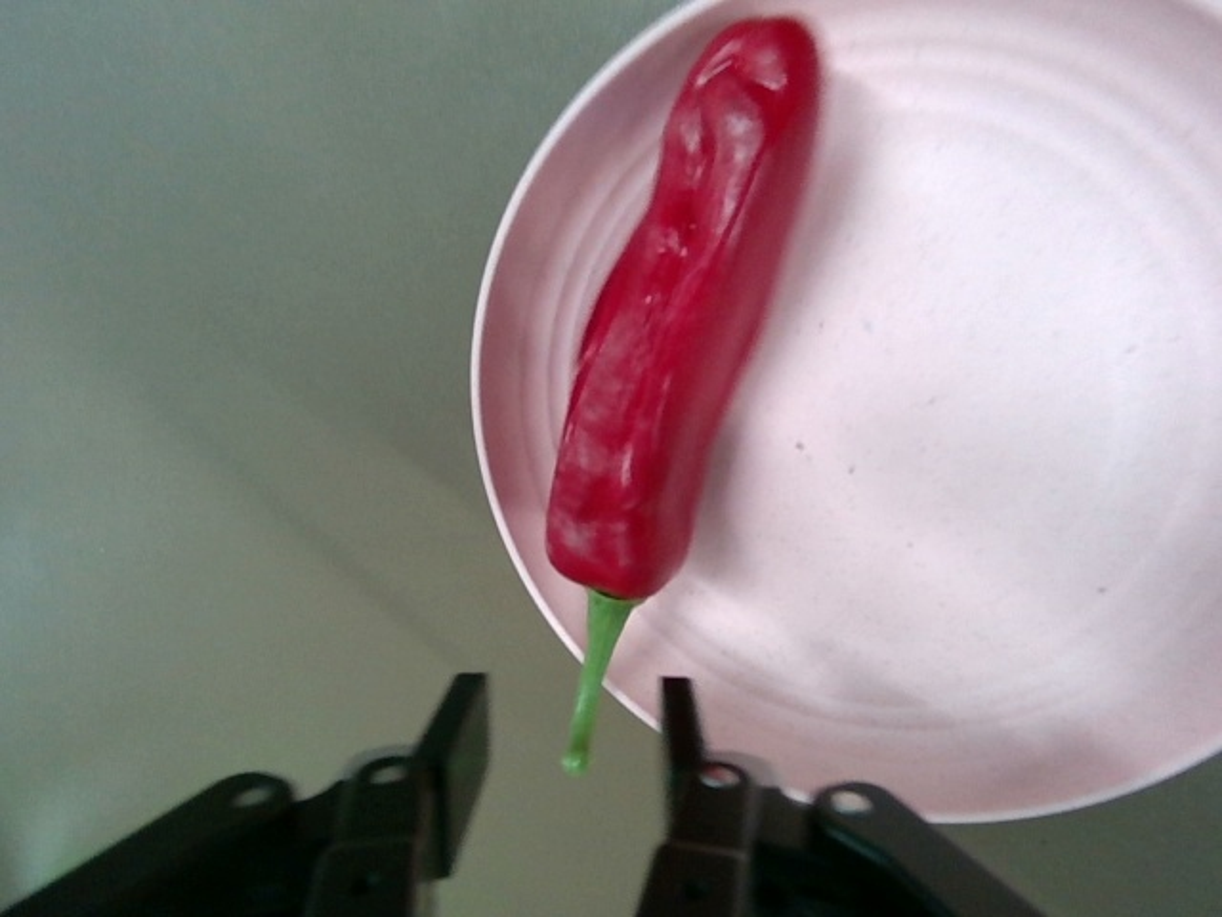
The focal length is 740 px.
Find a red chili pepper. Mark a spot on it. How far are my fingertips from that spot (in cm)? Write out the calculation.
Where the fingertips would meet: pixel (570, 746), depth ~ 16.4 cm
Red chili pepper: pixel (673, 327), depth ~ 16.4 cm
Ahead = object depth - fingertip depth = 16.4 - 16.4 = 0.0 cm
Right of the fingertips ~ 2.3 cm
Down from the fingertips ~ -9.3 cm
Distance = sqrt(ahead**2 + right**2 + down**2) = sqrt(0.0**2 + 2.3**2 + (-9.3)**2) = 9.6 cm
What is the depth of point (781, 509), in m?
0.198
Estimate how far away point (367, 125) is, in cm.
22.9
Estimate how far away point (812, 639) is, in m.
0.202
